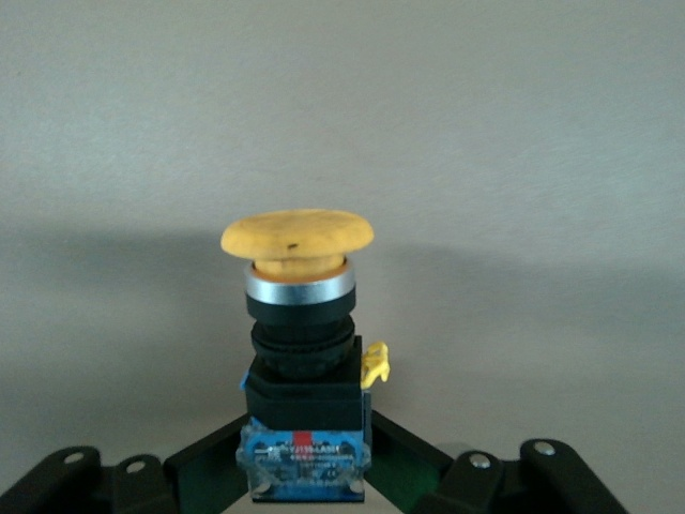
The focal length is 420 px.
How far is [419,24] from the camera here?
198mm

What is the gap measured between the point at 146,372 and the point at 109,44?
0.169m

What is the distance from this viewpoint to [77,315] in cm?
22.0

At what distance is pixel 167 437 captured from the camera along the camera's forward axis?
0.225 metres

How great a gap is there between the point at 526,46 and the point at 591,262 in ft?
0.370

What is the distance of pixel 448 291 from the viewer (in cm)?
21.5

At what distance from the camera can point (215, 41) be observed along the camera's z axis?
20.2 centimetres

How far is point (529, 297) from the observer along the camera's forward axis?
213 mm

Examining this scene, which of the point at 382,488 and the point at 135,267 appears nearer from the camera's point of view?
the point at 382,488

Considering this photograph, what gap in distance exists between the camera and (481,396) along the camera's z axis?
0.220m

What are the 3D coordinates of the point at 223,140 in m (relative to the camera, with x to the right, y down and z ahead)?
(-0.061, -0.059, 0.207)

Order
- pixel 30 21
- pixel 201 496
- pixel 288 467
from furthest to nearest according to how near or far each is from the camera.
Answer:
pixel 30 21 → pixel 288 467 → pixel 201 496

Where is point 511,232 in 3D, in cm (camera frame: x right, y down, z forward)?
(8.5, -1.3, 21.1)

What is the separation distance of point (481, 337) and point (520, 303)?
0.027 meters

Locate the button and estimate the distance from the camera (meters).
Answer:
(302, 322), 0.106 meters

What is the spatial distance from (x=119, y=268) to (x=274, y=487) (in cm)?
15.2

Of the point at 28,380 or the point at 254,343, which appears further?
the point at 28,380

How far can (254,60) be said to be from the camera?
0.202 m
